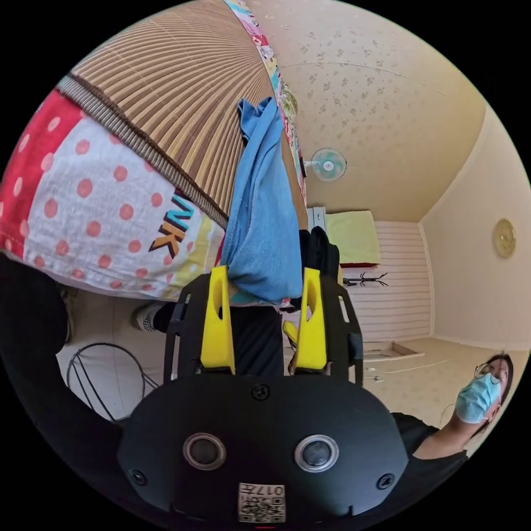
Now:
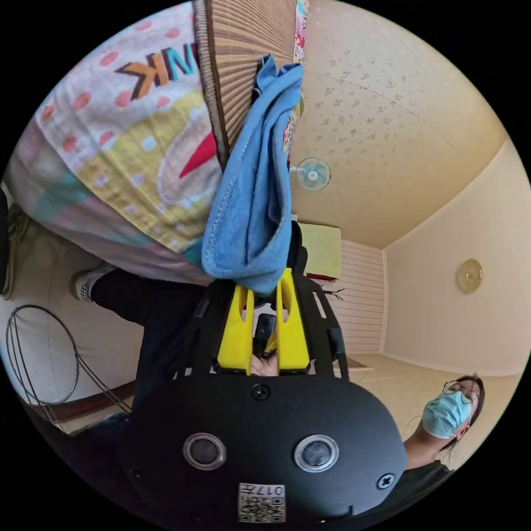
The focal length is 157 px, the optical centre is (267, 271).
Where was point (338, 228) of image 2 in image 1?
[369, 211]
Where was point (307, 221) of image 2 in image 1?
[338, 210]
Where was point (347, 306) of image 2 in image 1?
[392, 290]
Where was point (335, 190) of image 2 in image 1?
[355, 173]
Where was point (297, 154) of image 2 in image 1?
[307, 148]
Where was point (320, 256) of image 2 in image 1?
[358, 244]
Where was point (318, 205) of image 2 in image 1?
[342, 192]
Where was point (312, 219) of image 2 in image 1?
[341, 207]
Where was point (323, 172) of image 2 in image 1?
[337, 159]
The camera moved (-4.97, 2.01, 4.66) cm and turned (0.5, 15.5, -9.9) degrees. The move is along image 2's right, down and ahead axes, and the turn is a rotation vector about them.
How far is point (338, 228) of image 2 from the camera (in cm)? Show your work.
Match in image 1: (369, 211)
Lens distortion: too large to triangulate
Depth ≈ 240.5 cm
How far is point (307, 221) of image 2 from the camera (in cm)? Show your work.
Match in image 1: (338, 210)
Lens distortion: too large to triangulate
Depth ≈ 243.7 cm
